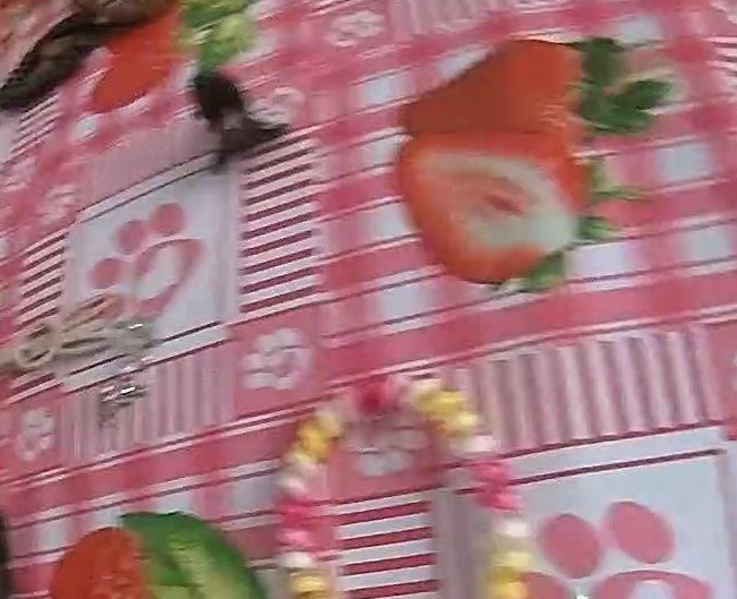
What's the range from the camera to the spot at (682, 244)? Looks like 166 millimeters.
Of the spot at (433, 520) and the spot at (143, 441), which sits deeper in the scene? That's the spot at (143, 441).
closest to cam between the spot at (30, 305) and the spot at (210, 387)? That would be the spot at (210, 387).
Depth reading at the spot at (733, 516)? Close to 135 millimeters.
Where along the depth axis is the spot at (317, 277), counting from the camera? Looks like 199 millimeters.
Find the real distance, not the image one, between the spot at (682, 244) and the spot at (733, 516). Around 70 millimeters, point to point.
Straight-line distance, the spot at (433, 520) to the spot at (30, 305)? Estimated: 179 millimeters.
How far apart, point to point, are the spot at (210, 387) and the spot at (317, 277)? Roughly 44 millimeters in a straight line.
